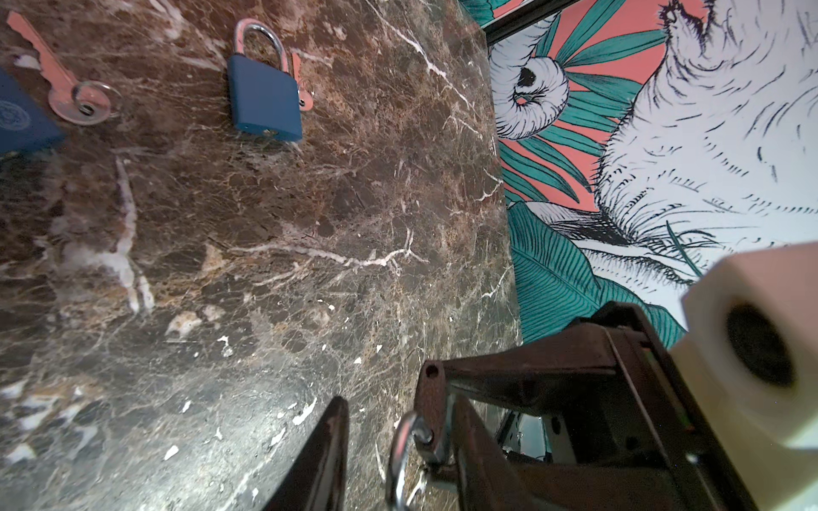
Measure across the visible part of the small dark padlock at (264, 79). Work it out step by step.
Physical size ~ 4.3 cm
Endpoints: (229, 83), (292, 77)
Size in pixels = sqrt((292 - 229)**2 + (83 - 77)**2) = 63 px
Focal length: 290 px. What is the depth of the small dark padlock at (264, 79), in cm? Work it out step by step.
Depth = focal length * physical size / size in pixels = 290 * 4.3 / 63 = 19.8 cm
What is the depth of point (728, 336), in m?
0.083
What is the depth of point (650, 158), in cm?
54.3
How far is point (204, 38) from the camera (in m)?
0.174
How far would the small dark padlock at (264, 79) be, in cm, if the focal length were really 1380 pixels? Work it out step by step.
Depth = focal length * physical size / size in pixels = 1380 * 4.3 / 63 = 94.2 cm
